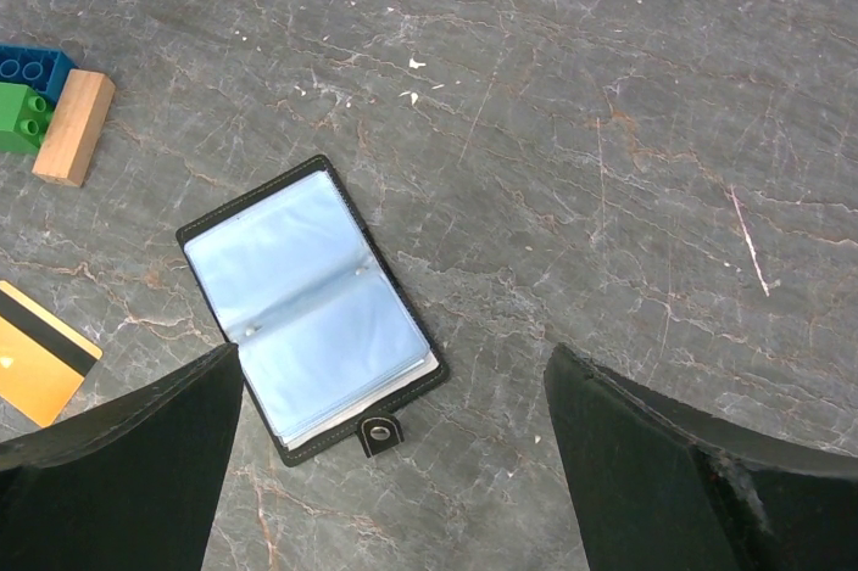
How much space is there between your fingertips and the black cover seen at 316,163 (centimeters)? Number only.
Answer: 20.7
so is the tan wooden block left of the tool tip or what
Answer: Yep
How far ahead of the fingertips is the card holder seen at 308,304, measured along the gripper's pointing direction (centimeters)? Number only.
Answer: 10.4
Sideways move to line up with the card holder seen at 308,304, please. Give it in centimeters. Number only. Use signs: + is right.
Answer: -5.0
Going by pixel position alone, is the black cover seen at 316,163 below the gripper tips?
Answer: Nope
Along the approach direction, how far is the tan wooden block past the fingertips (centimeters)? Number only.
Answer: 20.4
